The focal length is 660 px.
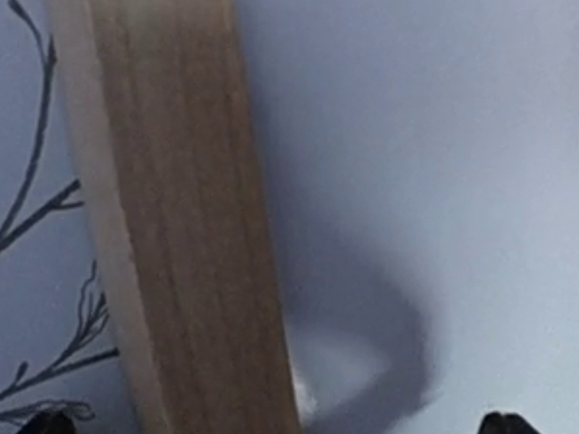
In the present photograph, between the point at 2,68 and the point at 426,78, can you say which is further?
the point at 426,78

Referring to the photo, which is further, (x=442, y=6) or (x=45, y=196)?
(x=442, y=6)

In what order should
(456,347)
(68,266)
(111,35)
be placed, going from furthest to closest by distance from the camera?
(456,347) > (68,266) > (111,35)

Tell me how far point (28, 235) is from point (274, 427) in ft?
0.155

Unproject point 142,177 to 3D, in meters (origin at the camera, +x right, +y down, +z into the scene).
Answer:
(-0.018, -0.005, 0.081)

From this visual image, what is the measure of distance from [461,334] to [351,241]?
0.128ft

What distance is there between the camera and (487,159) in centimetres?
13.2

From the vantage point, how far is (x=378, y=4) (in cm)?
11.2

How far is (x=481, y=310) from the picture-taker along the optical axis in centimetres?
14.1

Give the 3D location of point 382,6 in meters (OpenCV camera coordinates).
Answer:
(0.017, -0.037, 0.112)

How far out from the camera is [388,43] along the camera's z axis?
4.50 inches

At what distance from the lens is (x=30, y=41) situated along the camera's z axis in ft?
0.285

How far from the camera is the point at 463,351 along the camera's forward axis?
0.463 feet

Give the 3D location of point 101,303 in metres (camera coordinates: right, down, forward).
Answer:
(-0.029, 0.014, 0.100)

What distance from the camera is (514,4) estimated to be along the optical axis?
129mm

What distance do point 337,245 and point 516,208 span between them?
4.7cm

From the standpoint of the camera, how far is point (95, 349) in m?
0.101

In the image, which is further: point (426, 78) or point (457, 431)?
point (457, 431)

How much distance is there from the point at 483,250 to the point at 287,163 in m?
0.053

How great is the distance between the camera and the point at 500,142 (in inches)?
5.25

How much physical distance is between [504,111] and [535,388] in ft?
0.240

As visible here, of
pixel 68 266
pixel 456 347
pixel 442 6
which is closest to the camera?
pixel 68 266

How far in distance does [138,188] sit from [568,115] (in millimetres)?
106
